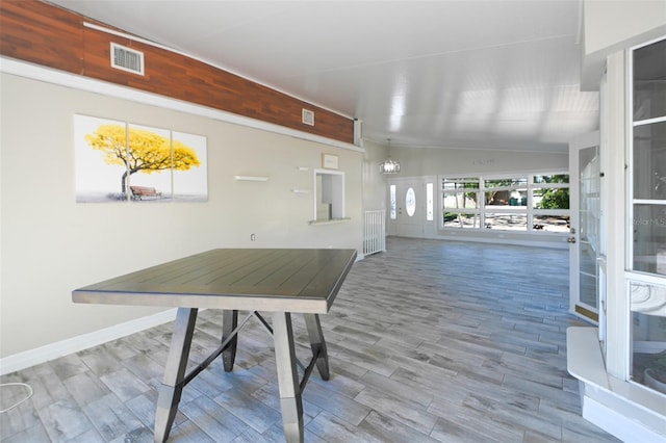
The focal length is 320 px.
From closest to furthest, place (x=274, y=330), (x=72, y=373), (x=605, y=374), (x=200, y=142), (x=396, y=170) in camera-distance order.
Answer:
1. (x=274, y=330)
2. (x=605, y=374)
3. (x=72, y=373)
4. (x=200, y=142)
5. (x=396, y=170)

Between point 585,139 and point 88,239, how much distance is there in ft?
16.8

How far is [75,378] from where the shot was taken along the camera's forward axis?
2387 mm

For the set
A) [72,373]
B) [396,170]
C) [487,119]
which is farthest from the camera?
[396,170]

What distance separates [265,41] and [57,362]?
3489 mm

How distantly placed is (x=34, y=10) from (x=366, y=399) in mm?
3950

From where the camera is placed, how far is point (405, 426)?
182cm

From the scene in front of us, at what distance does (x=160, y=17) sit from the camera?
2881 millimetres

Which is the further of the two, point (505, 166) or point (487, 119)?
point (505, 166)

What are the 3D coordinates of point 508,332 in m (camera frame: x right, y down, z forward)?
(1.72, 1.09, 3.13)

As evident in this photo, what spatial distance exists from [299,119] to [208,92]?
177 cm

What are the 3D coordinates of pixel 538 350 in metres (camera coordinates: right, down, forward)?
(1.77, 1.11, 2.74)

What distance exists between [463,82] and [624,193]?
2735 mm

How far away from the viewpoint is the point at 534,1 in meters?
2.38

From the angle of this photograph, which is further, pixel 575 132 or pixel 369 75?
pixel 575 132

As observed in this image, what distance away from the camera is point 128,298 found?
4.90 ft

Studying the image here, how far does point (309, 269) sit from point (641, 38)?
7.39 feet

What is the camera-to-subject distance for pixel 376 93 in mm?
4816

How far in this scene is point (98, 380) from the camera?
235 centimetres

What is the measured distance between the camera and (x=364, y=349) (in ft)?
9.12

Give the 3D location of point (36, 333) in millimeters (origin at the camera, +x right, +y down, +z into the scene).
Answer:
(-2461, 930, 2646)

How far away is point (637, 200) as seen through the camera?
6.07ft

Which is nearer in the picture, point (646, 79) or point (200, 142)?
point (646, 79)
